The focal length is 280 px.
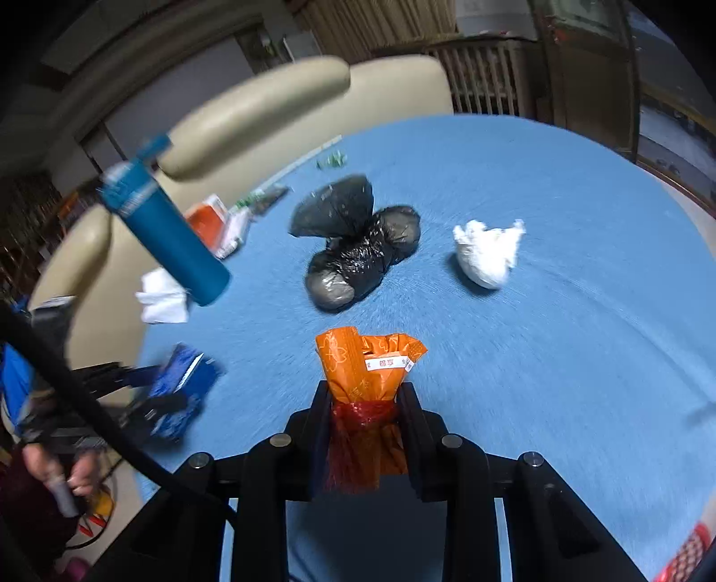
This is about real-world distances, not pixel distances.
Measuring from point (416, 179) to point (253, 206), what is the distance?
296 mm

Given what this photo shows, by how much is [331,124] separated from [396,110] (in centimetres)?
20.3

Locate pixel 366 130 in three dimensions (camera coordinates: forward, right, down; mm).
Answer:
(592, 11, -475)

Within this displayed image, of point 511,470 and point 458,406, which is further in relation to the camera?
point 458,406

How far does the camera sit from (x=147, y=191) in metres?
0.200

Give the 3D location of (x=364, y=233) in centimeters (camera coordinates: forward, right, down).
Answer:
(21.2, 0.2, -6.5)

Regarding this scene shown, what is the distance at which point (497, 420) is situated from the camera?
0.144 m

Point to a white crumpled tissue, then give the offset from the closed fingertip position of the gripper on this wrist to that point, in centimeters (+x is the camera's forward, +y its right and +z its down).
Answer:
(488,255), offset (4.6, 8.7, -7.8)

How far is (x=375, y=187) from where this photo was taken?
358 millimetres

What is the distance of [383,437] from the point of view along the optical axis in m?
0.106

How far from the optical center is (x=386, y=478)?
14.5cm

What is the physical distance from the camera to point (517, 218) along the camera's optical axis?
239 mm

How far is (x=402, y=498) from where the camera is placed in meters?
0.135

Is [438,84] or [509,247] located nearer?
[509,247]

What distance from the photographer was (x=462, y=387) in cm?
16.5

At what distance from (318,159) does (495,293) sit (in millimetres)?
509

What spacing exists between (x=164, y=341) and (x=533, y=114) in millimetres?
2247

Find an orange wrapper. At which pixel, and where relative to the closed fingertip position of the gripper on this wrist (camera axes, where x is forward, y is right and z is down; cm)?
(367, 363), offset (-0.9, 0.1, -1.6)

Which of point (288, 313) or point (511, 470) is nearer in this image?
point (511, 470)
